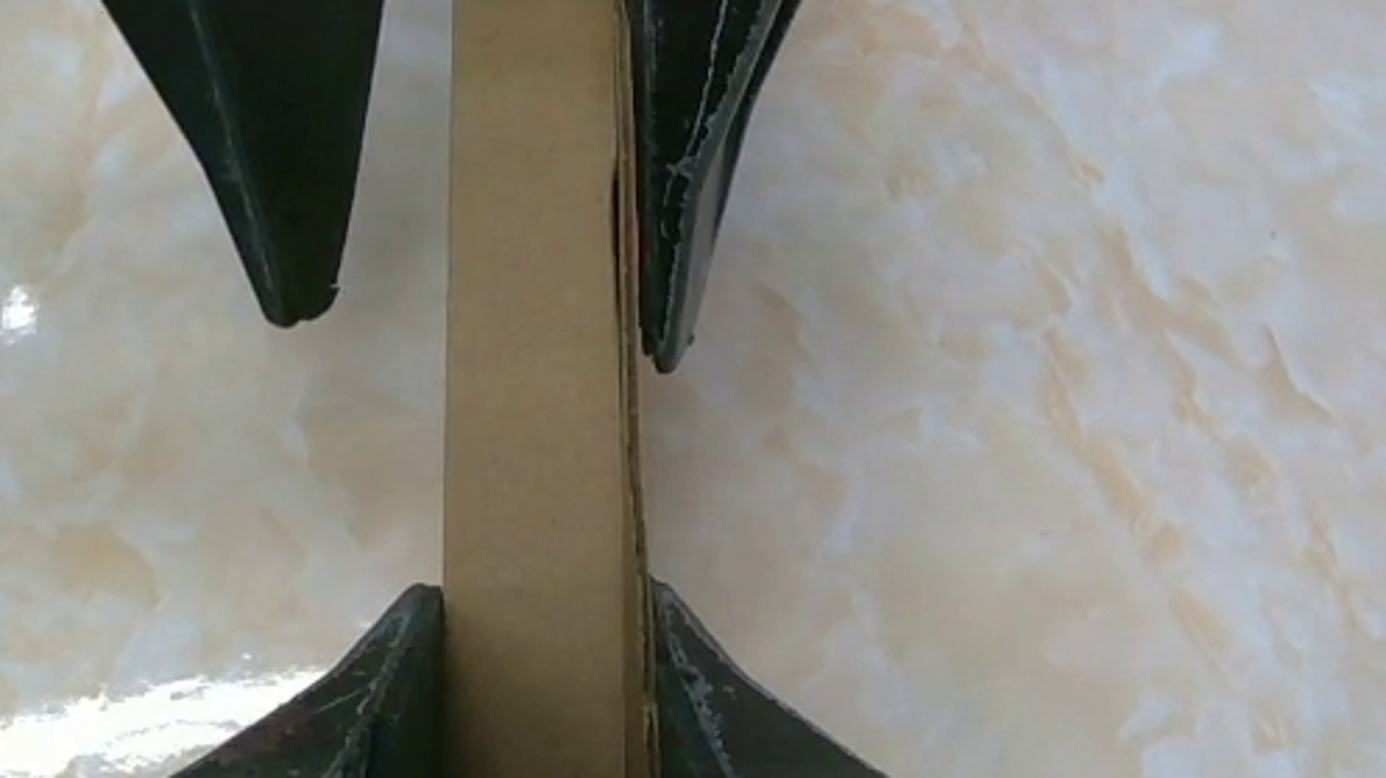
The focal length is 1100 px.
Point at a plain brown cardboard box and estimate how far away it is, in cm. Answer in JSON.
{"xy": [550, 771], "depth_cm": 13.0}
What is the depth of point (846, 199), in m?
0.259
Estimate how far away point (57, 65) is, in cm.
23.9
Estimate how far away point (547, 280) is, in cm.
14.6
